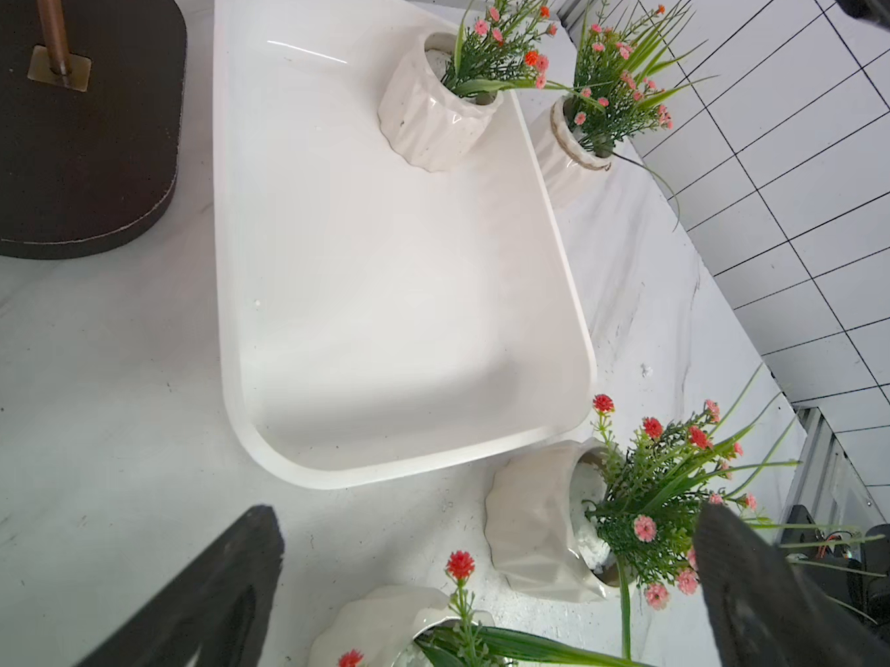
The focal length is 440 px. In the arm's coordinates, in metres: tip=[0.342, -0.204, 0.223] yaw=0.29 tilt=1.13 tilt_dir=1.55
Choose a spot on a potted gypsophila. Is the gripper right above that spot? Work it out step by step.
Potted gypsophila: at (406, 627)
Where the gripper would land: (267, 553)
Gap right in the picture ~ 0.050 m
Gap up in the picture ~ -0.028 m
Picture right, in the arm's axes = (cos(yaw), sin(yaw)) = (cos(0.29), sin(0.29)) = (0.958, 0.286)
Picture up, in the arm's axes = (-sin(yaw), cos(yaw)) = (-0.286, 0.958)
Move = gap right * picture right + gap up * picture up = 0.050 * (0.958, 0.286) + (-0.028) * (-0.286, 0.958) = (0.056, -0.013) m
Target = tip + move = (0.342, -0.204) + (0.056, -0.013) = (0.398, -0.217) m
Length of the move = sqrt(0.056**2 + (-0.013)**2) = 0.057 m
Lined up (within 0.02 m)? 0.057 >= 0.02, so no
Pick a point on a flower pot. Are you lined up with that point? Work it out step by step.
Flower pot: at (432, 125)
Where the gripper would land: (267, 553)
Gap right in the picture ~ 0.050 m
Gap up in the picture ~ 0.289 m
Picture right, in the arm's axes = (cos(yaw), sin(yaw)) = (cos(0.29), sin(0.29)) = (0.958, 0.286)
Picture up, in the arm's axes = (-sin(yaw), cos(yaw)) = (-0.286, 0.958)
Move = gap right * picture right + gap up * picture up = 0.050 * (0.958, 0.286) + 0.289 * (-0.286, 0.958) = (-0.035, 0.291) m
Target = tip + move = (0.342, -0.204) + (-0.035, 0.291) = (0.307, 0.087) m
Length of the move = sqrt((-0.035)**2 + 0.291**2) = 0.293 m
Lined up (within 0.02 m)? 0.293 >= 0.02, so no
